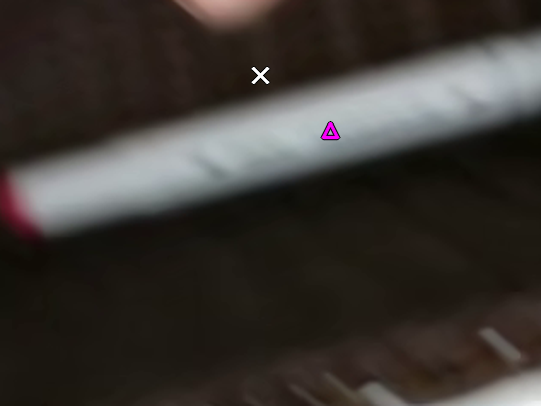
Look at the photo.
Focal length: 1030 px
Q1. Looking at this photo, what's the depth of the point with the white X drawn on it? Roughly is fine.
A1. 25 centimeters

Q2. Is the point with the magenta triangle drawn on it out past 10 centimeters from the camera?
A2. yes

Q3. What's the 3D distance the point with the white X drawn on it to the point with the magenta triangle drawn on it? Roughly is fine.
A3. 2 centimeters

